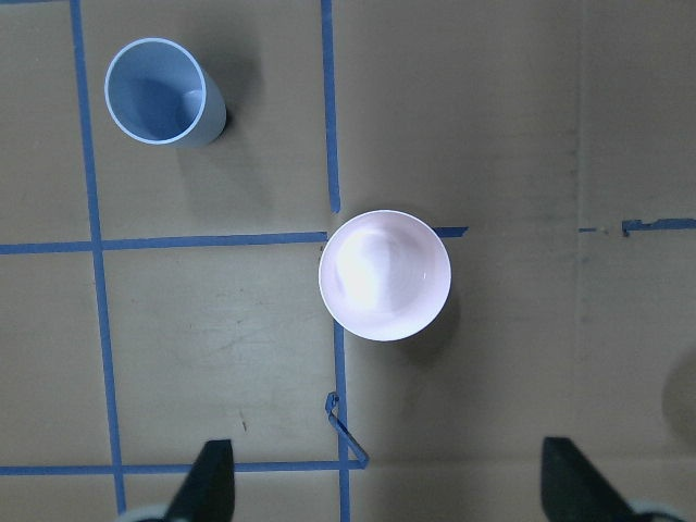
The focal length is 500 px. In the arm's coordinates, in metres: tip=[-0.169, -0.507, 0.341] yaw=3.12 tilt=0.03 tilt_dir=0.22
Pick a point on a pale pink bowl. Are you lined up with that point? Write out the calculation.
Pale pink bowl: pixel (384, 276)
Spot straight below the gripper: (373, 282)
Error right in the image ≈ 0.010 m
Error up in the image ≈ 0.005 m
Image right, in the arm's axes = (cos(yaw), sin(yaw)) = (cos(3.12), sin(3.12)) = (-1.000, 0.022)
Image up, in the arm's axes = (-sin(yaw), cos(yaw)) = (-0.022, -1.000)
Move = error right × image right + error up × image up = 0.010 × (-1.000, 0.022) + 0.005 × (-0.022, -1.000) = (-0.010, -0.005) m
New position = tip + move = (-0.169, -0.507) + (-0.010, -0.005) = (-0.179, -0.512) m
Distance to move = √((-0.010)² + (-0.005)²) = 0.011 m
Lined up (within 0.02 m)? 0.011 < 0.02, so yes
